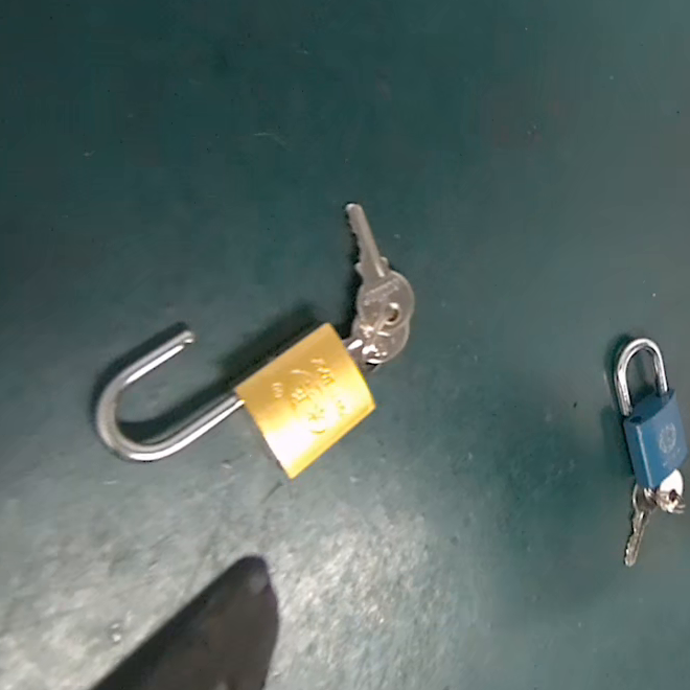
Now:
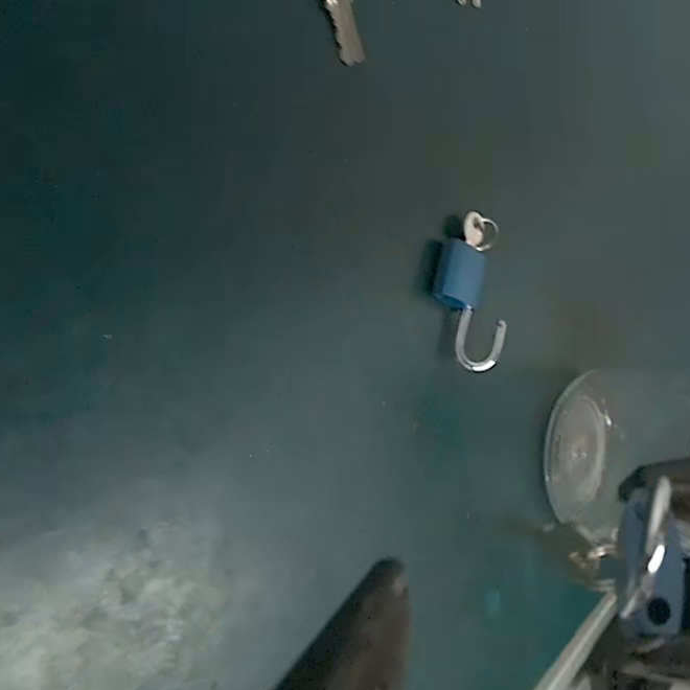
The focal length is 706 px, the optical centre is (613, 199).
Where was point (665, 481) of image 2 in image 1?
moved
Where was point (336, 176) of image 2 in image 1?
out of view
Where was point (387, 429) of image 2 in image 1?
out of view
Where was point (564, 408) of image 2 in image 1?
out of view
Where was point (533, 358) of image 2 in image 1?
out of view
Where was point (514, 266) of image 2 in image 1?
out of view
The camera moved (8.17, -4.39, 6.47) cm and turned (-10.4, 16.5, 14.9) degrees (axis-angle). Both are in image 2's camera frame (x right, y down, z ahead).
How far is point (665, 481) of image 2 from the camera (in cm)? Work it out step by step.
Same point in image 1: it moved, so can't triangulate
Estimated depth ≈ 14.3 cm
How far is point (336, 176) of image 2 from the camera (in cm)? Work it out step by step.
Same point in image 1: out of view, so can't triangulate
Estimated depth ≈ 26.8 cm
